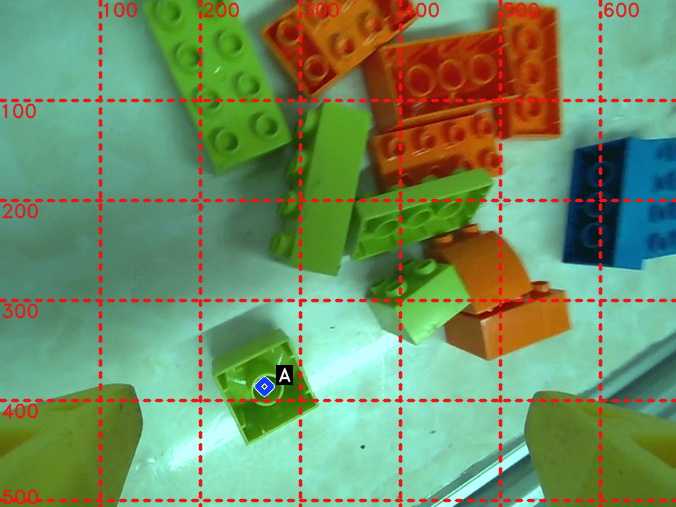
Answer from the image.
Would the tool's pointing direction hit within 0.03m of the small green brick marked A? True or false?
False

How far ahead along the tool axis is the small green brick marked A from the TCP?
Roughly 0.057m

